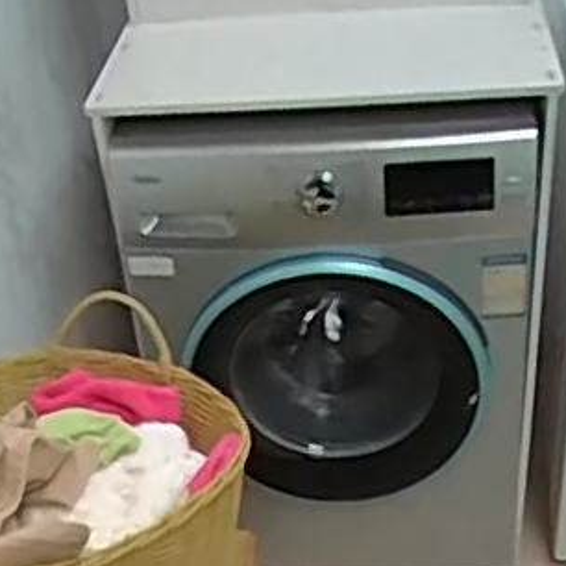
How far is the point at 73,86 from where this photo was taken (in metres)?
1.971

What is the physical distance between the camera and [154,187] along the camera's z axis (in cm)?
158.0

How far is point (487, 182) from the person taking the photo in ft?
5.178

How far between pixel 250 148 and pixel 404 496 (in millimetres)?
656

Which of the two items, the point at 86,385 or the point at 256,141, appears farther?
the point at 256,141

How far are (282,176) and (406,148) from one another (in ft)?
0.600

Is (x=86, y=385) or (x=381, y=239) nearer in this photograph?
(x=86, y=385)

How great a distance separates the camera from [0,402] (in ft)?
4.259

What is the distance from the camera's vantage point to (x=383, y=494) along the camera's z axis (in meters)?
1.842

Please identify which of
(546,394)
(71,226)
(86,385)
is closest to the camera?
(86,385)

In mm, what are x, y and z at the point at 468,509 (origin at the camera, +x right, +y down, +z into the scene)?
(325, 394, 1873)

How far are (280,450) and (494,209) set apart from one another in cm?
53.2

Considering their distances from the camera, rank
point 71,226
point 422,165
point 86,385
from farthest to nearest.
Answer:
point 71,226 → point 422,165 → point 86,385

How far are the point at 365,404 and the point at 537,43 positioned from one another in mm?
667

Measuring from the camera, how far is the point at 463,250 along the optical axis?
1619mm

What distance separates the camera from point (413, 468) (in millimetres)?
1817

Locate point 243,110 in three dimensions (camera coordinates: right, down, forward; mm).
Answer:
(-58, -249, 1630)

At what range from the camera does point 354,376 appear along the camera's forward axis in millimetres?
2019

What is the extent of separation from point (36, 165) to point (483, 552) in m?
1.022

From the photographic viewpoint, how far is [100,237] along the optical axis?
2166 millimetres

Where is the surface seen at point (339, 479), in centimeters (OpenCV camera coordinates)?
(9.6, 33.3, 182.7)

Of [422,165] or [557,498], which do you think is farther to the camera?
[557,498]

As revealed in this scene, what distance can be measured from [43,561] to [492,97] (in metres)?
1.030
